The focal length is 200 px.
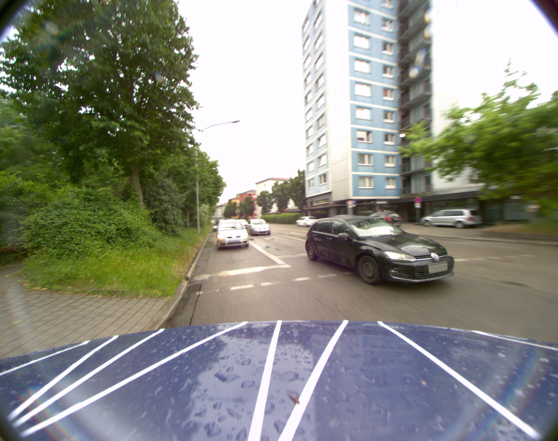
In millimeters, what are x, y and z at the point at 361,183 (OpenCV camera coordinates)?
(9727, -4707, 23531)

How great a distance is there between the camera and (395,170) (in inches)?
971

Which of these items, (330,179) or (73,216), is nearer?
(73,216)

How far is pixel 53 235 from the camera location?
4753 millimetres

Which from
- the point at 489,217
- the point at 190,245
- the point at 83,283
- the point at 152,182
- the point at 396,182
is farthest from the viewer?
the point at 396,182

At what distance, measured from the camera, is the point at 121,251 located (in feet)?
18.5

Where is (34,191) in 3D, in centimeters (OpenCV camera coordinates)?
(-831, -105, 663)

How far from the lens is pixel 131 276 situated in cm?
434

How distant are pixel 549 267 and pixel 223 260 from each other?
32.5 feet

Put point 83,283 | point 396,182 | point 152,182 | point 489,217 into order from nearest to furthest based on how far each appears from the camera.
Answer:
point 83,283, point 152,182, point 489,217, point 396,182

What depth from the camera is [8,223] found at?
5.37 meters

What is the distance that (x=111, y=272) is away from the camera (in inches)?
177

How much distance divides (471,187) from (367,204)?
9492mm

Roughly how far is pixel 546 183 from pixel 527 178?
892mm

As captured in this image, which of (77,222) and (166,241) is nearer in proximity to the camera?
(77,222)

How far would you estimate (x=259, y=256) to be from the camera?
8.43 m

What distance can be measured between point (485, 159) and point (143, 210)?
18.2 m

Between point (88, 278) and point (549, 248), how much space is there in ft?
54.0

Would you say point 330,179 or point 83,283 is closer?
point 83,283

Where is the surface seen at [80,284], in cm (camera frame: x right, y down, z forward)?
(-405, 124, 398)

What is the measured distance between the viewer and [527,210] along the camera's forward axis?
1021 centimetres

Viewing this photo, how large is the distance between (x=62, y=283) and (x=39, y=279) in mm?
744

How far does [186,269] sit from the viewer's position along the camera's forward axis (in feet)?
21.2
